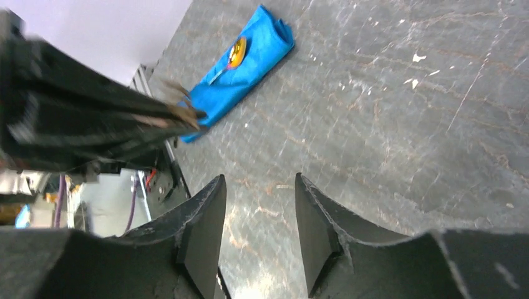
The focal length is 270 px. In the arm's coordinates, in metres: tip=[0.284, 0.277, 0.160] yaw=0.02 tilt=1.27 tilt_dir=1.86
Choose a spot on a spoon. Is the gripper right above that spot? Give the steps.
Spoon: at (237, 51)
Where the gripper would land: (363, 200)
Gap right in the picture ≈ -0.161 m
Gap up in the picture ≈ 0.232 m
Picture right, in the arm's axes = (cos(yaw), sin(yaw)) = (cos(0.02), sin(0.02)) = (1.000, 0.020)
Picture up, in the arm's axes = (-sin(yaw), cos(yaw)) = (-0.020, 1.000)
Move = gap right × picture right + gap up × picture up = -0.161 × (1.000, 0.020) + 0.232 × (-0.020, 1.000) = (-0.166, 0.229) m
Goal = tip + move = (0.284, 0.277) + (-0.166, 0.229) = (0.118, 0.506) m
Length of the move = √((-0.166)² + 0.229²) = 0.283 m
Lined up (within 0.02 m)? 0.283 ≥ 0.02, so no
